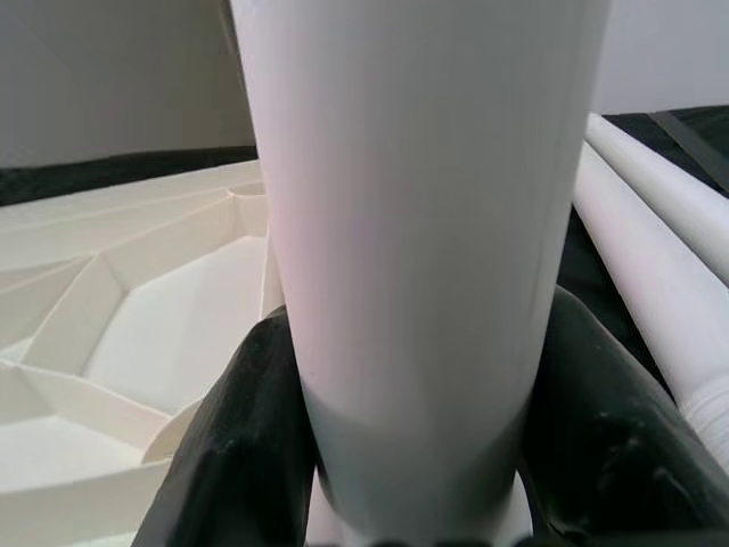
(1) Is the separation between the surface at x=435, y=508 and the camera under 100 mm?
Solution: yes
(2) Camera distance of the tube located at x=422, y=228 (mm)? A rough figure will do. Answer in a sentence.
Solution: The camera sees the tube located at x=422, y=228 at a depth of 51 mm.
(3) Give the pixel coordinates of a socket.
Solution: I don't see any socket in this image.
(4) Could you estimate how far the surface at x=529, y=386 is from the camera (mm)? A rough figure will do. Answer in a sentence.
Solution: Measured from the camera, the surface at x=529, y=386 is 63 mm away.
